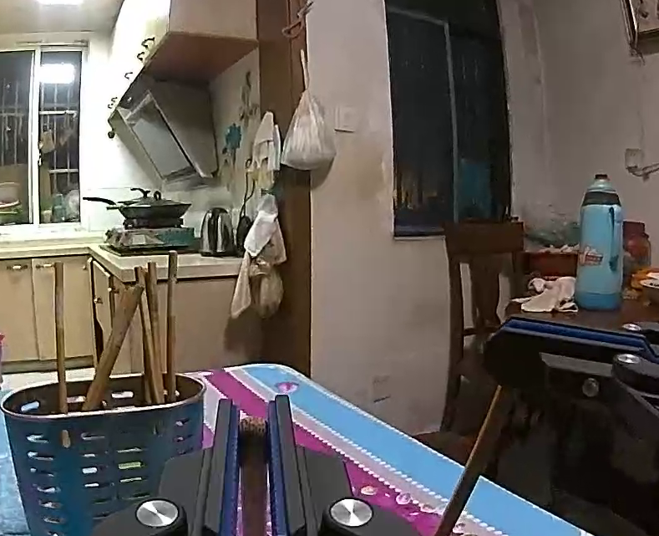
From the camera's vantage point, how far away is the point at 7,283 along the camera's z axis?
8.717 ft

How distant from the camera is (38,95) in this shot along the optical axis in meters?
3.11

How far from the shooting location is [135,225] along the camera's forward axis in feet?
7.77

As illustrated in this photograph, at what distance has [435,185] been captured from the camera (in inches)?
82.78

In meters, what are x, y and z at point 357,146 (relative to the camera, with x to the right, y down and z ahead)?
(0.106, -0.424, 1.781)

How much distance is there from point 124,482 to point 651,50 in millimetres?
2358

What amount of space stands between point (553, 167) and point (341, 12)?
1312mm

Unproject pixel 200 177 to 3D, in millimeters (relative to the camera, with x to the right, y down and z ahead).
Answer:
(-633, -449, 2465)

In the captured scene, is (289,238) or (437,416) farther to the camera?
(437,416)

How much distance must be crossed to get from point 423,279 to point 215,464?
1951 millimetres

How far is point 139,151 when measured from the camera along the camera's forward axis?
10.811ft

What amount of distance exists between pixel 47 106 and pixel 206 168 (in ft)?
5.79

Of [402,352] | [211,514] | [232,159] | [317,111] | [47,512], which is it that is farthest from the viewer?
[232,159]

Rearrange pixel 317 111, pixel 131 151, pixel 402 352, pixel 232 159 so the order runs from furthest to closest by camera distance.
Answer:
pixel 131 151, pixel 232 159, pixel 402 352, pixel 317 111

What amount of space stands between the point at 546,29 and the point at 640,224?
1083 mm

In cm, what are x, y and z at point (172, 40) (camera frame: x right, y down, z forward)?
(-57.4, -87.6, 176.8)

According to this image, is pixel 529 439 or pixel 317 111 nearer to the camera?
pixel 317 111

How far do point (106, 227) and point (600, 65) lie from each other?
3.15 meters

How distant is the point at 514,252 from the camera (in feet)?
6.98

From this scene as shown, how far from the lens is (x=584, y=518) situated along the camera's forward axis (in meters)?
1.38

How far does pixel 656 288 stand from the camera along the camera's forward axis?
128.1 cm

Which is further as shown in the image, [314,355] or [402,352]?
[402,352]

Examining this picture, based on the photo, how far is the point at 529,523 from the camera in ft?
1.34
